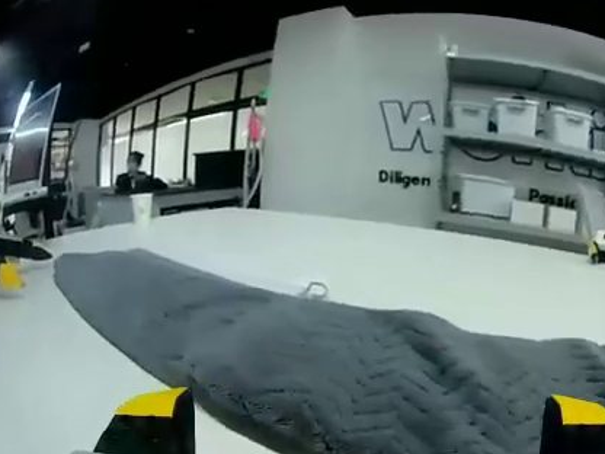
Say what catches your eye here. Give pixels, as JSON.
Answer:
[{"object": "seated person", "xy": [135, 172]}]

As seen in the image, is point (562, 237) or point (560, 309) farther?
point (562, 237)

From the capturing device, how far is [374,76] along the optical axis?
2.509 m

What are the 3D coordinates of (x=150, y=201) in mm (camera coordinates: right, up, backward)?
(-468, 86, -859)

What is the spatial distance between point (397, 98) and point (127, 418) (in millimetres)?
2790

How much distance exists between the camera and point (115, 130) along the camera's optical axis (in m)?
5.563

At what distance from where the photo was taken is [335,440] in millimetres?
121

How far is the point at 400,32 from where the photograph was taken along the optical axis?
2329 mm

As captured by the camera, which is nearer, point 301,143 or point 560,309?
point 560,309

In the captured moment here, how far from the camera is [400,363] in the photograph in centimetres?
19.1

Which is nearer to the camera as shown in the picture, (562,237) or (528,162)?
(562,237)

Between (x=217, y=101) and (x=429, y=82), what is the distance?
2955 millimetres

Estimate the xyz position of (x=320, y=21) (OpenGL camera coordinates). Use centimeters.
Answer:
(7.6, 206.2, -257.9)

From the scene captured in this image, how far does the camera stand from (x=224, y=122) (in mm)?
4037

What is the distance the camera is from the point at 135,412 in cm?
7.5

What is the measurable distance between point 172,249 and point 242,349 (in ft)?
1.323

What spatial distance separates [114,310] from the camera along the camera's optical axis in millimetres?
265

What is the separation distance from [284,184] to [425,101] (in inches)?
59.70
